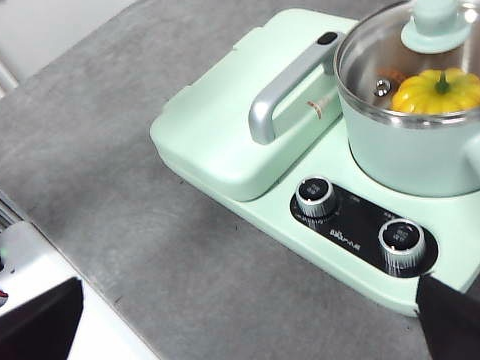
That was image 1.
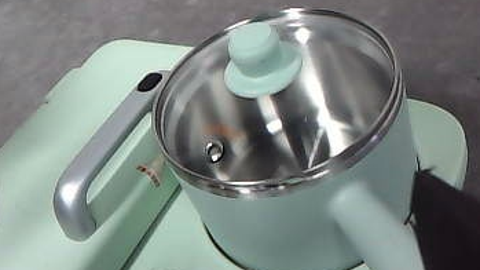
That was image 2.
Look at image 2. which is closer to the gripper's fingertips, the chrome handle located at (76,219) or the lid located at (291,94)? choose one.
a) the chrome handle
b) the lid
b)
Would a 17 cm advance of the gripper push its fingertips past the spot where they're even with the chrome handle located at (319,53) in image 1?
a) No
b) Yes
a)
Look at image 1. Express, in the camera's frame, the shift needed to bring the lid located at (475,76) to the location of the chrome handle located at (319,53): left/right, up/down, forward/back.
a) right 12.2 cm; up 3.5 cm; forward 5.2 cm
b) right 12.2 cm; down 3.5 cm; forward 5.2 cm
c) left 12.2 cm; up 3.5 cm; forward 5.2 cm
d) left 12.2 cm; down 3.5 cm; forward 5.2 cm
c)
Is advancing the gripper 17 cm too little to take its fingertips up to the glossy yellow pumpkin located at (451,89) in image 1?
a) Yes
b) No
a)
